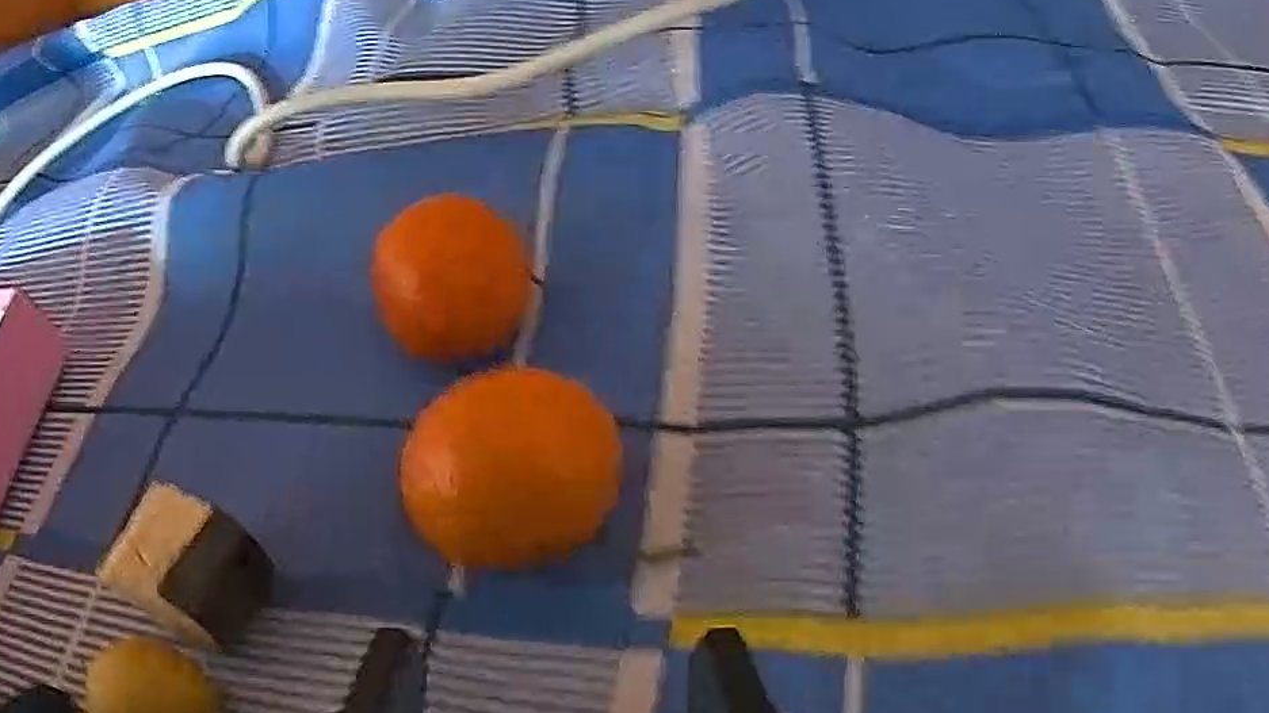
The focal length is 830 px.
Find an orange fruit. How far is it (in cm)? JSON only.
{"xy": [508, 463], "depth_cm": 14.2}
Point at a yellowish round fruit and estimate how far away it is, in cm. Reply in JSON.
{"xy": [140, 682], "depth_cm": 14.1}
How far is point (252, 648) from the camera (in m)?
0.163
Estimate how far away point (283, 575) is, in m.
0.174
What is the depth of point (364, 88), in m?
0.232
